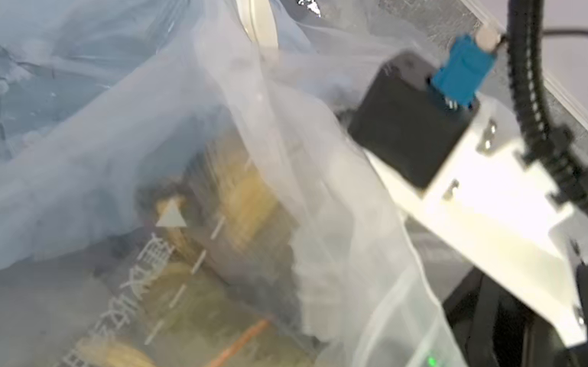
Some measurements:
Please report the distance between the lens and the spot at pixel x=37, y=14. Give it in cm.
Approximately 32.3 centimeters.
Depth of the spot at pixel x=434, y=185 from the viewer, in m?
Somewhere near 0.143 meters.
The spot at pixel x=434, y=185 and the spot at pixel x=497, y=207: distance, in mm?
They're about 19 millimeters apart.
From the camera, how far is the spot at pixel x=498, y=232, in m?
Around 0.146 meters.
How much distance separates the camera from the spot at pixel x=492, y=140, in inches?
It's 5.3 inches away.
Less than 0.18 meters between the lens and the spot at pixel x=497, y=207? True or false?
true
